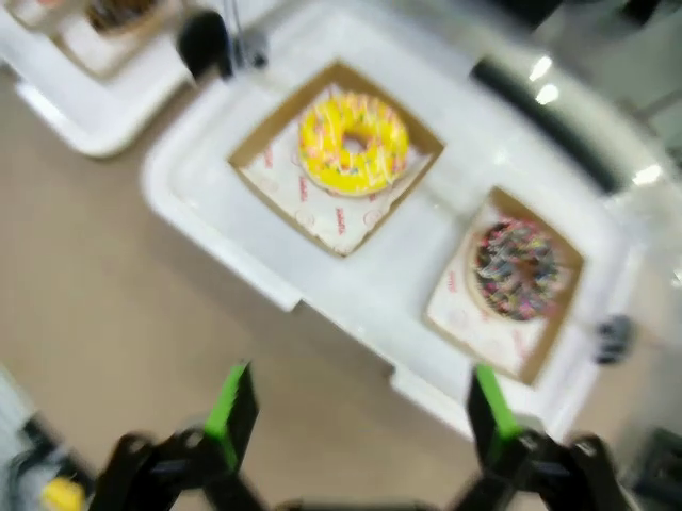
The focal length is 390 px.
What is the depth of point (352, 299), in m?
0.32
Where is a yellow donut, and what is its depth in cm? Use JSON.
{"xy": [360, 117], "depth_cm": 31.4}
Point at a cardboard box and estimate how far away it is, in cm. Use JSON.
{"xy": [515, 346], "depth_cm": 34.1}
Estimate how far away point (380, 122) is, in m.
0.32
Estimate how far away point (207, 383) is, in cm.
31.1
